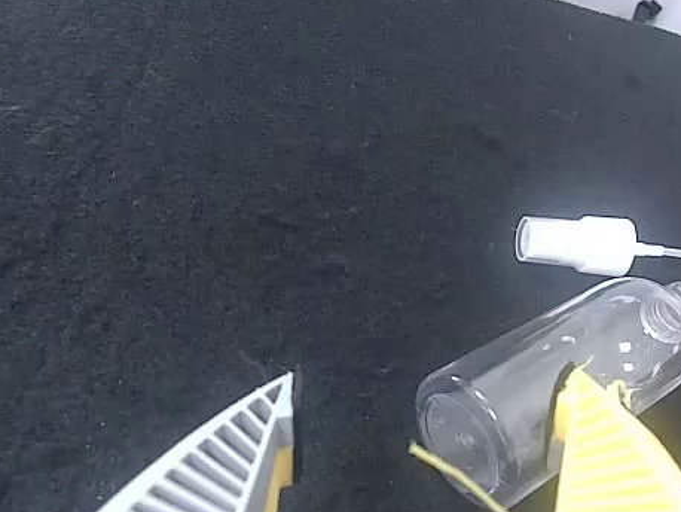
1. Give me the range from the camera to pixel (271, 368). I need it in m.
0.211
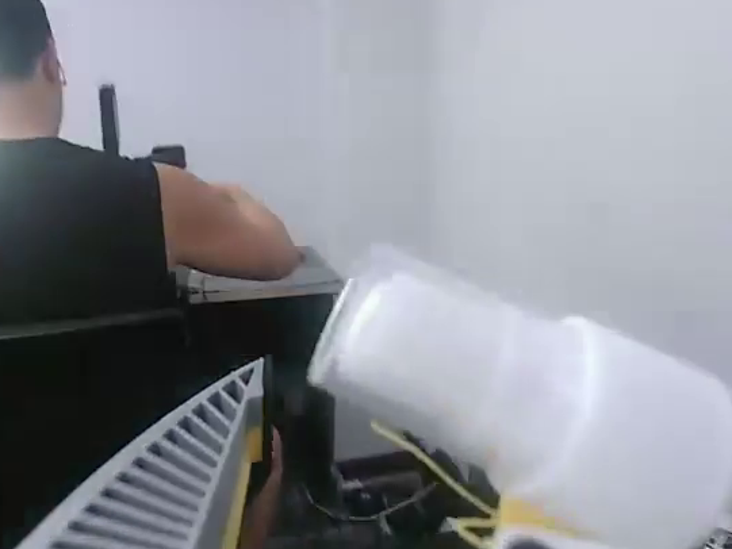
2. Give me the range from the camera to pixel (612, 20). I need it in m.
0.972
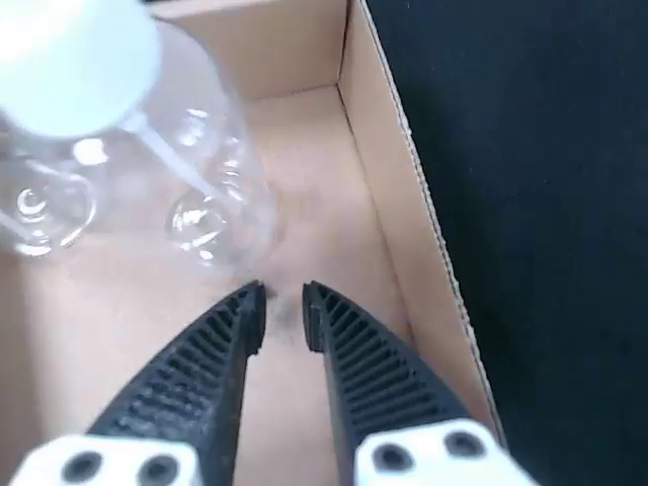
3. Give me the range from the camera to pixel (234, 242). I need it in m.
0.167
